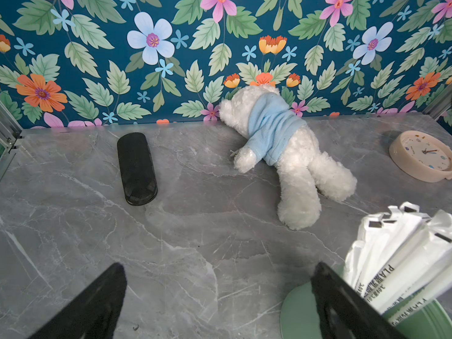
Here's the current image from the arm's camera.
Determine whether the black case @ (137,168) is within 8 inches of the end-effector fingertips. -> No.
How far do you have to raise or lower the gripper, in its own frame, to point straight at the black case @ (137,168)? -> Down by 4.3 inches.
